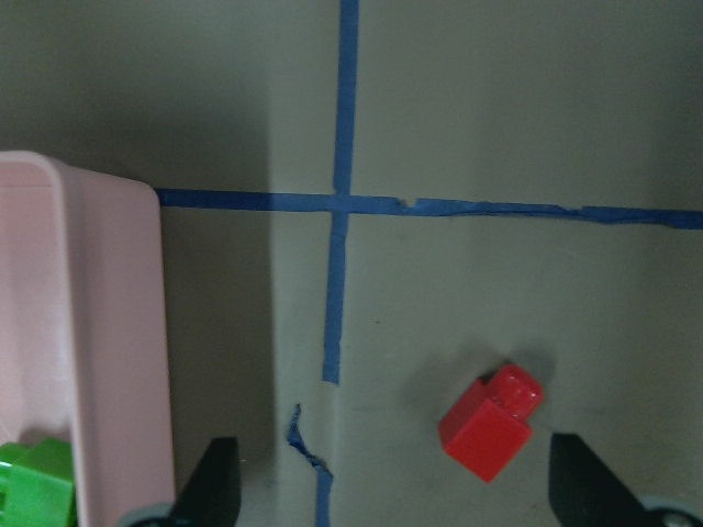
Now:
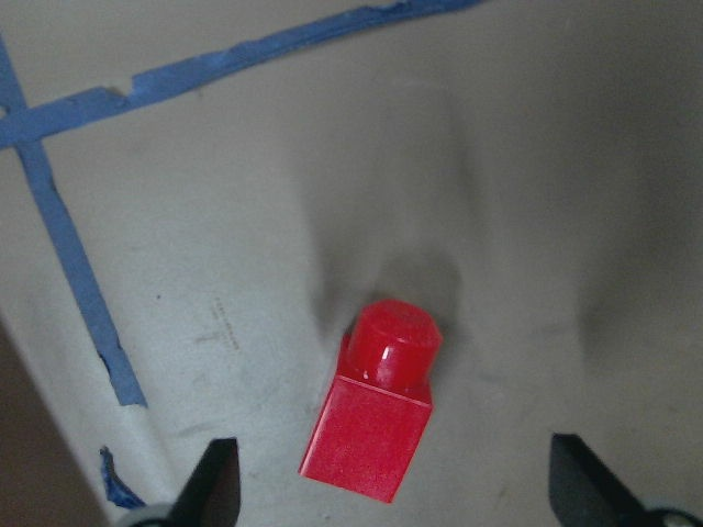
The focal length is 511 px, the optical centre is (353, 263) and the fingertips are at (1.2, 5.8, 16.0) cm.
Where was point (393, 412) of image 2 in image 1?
[510, 429]
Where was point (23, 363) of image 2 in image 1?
[272, 338]
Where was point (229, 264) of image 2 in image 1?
[423, 315]
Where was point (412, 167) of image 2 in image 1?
[551, 295]
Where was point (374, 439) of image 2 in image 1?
[494, 441]
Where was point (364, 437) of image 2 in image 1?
[489, 438]
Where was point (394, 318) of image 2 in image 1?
[521, 376]
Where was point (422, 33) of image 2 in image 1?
[582, 229]
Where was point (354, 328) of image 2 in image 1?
[496, 374]
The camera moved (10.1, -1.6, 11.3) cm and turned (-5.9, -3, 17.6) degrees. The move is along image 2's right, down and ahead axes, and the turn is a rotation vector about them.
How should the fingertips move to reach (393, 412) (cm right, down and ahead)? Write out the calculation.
Same point in image 1: (510, 429)
Lens distortion: small
Corrected for the turn = (510, 429) rotated by (5.9, 3, -17.6) degrees = (571, 318)
Disparity in x = 571 - 393 = 178 px
Pixels from centre = 571 - 353 = 218 px
Depth = (focal length * move right - pixels from centre * move ahead) / disparity = (511 * 10.1 - 218 * 11.3) / 178 = (5161.1 - 2463.4) / 178 = 2697.7 / 178 = 15.2 cm
Right of the camera = (x - centre x) * depth / focal length = (393 - 353) * 15.2 / 511 = 1.2 cm
Down from the camera = (y - centre y) * depth / focal length = (412 - 263) * 15.2 / 511 = 4.4 cm
Offset = (right, down, depth) - fingertips = (1.2, 4.4, 15.2) - (1.2, 5.8, 16.0) = (0.0, -1.4, -0.8) cm
Between the fingers? maybe
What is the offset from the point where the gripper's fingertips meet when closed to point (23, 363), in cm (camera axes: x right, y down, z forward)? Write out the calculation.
Same point in image 1: (272, 338)
Lens distortion: small
Corrected for the turn = (272, 338) rotated by (5.9, 3, -17.6) degrees = (318, 302)
Disparity in x = 318 - 23 = 295 px
Pixels from centre = 318 - 353 = -35 px
Depth = (focal length * move right - pixels from centre * move ahead) / disparity = (511 * 10.1 - (-35) * 11.3) / 295 = (5161.1 - (-395.5)) / 295 = 5556.6 / 295 = 18.8 cm
Right of the camera = (x - centre x) * depth / focal length = (23 - 353) * 18.8 / 511 = -12.1 cm
Down from the camera = (y - centre y) * depth / focal length = (363 - 263) * 18.8 / 511 = 3.7 cm
Offset = (right, down, depth) - fingertips = (-12.1, 3.7, 18.8) - (1.2, 5.8, 16.0) = (-13.3, -2.1, 2.8) cm
Between the fingers? no
